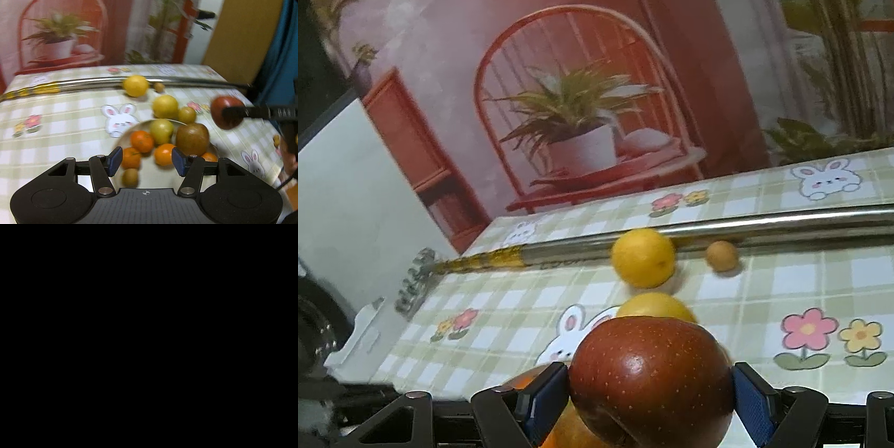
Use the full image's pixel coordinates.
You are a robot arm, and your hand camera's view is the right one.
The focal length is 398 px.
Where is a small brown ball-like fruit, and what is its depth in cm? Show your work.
Position in the image: (722, 256)
Endpoints: (705, 257), (739, 257)
Span in the image = 739 - 705 = 34 px
Actual span ~ 3.0 cm
Distance from the camera = focal length * actual span / span in the image = 398 * 3.0 / 34 = 35.1 cm
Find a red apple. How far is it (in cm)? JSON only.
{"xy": [651, 392], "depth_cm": 11.0}
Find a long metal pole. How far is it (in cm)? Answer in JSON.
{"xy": [880, 218], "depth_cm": 27.8}
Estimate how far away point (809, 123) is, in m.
0.579
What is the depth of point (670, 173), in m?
0.712
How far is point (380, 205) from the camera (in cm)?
117.3
